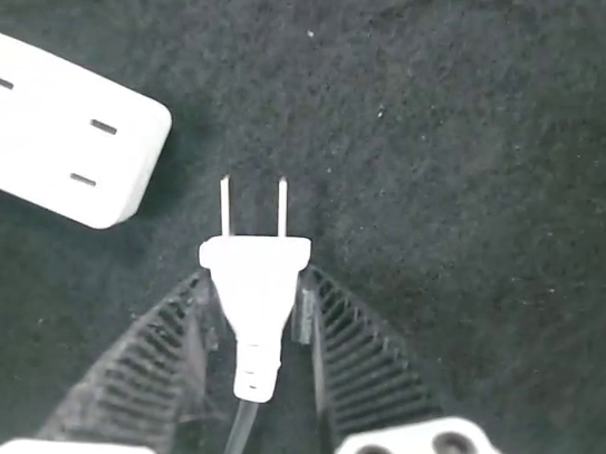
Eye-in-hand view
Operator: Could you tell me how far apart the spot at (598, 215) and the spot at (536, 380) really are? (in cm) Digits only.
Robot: 4.7
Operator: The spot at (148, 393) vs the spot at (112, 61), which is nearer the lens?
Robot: spot at (148, 393)
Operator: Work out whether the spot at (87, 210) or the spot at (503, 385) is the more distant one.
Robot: spot at (503, 385)
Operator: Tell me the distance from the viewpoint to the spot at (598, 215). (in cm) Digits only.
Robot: 13.2
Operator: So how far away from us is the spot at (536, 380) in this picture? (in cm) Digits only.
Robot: 13.9
